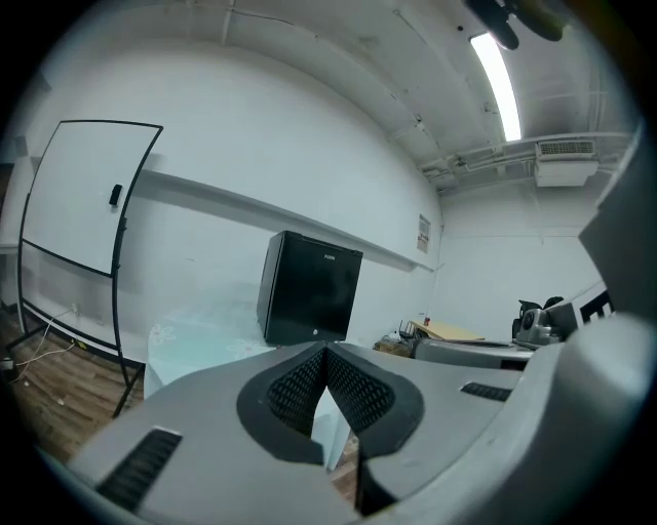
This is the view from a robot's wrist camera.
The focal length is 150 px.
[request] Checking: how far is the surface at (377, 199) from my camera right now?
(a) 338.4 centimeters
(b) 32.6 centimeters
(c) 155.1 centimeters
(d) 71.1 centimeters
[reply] (c)
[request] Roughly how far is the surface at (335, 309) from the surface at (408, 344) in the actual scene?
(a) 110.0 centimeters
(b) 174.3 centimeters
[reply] (b)
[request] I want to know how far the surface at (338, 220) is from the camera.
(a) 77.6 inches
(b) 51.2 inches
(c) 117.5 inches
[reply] (b)
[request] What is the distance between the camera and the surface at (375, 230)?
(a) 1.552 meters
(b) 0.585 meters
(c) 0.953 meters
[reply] (a)
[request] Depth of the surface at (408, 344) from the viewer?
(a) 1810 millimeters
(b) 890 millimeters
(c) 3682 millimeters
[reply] (a)
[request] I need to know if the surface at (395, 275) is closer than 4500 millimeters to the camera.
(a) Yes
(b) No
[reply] (a)
